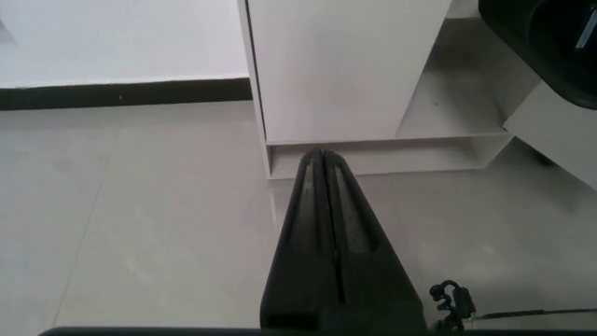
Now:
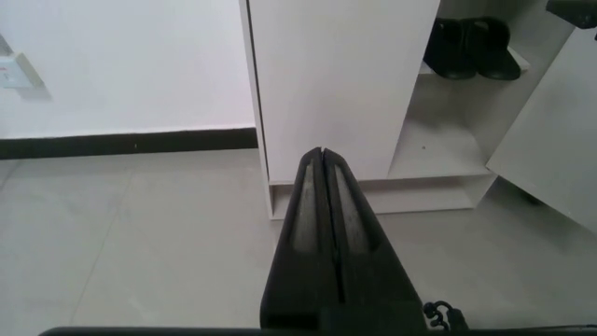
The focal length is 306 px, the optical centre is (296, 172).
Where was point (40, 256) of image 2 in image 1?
[28, 217]
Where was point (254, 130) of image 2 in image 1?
[248, 81]
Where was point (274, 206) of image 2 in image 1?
[272, 166]
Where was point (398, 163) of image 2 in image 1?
[407, 122]
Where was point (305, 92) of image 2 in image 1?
[306, 41]
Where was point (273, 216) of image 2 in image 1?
[271, 176]
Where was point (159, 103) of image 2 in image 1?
[142, 49]
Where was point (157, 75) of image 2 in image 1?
[135, 15]
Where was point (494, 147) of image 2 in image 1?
[516, 105]
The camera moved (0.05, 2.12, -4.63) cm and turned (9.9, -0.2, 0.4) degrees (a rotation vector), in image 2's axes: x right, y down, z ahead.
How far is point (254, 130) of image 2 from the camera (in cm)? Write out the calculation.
Same point in image 1: (248, 81)
Lens distortion: small
With the camera's turn undone = (248, 81) rotated by (-9.9, 0.2, -0.4) degrees = (250, 137)
Shift in y = 137 - 130 = 7 px, too small to triangulate
Estimated depth: about 77.1 cm
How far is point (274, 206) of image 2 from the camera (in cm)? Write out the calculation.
Same point in image 1: (272, 166)
Lens distortion: small
With the camera's turn undone = (272, 166) rotated by (-9.9, 0.2, -0.4) degrees = (273, 219)
Shift in y = 219 - 206 = 13 px
Pixels from centre = 219 - 172 = 47 px
Depth = (focal length * move down - pixels from centre * move ahead) / shift = (306 * 2.12 - 47 * (-4.63)) / 13 = (648.72 - (-217.61)) / 13 = 866.33 / 13 = 66.6 cm
